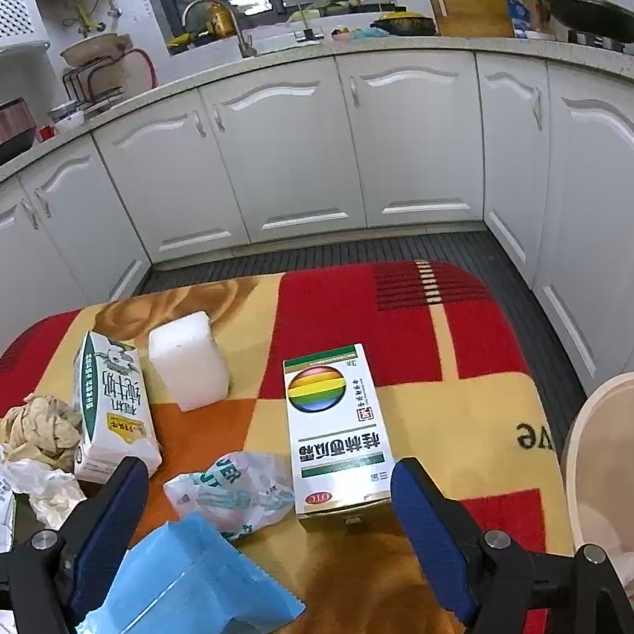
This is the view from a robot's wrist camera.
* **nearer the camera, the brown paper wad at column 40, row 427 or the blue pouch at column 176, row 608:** blue pouch
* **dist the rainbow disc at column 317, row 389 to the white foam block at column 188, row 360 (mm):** 82
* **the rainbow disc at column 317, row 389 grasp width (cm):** 3
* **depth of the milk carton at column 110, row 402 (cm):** 23
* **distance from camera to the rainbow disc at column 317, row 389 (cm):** 21
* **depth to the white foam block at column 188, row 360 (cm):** 23
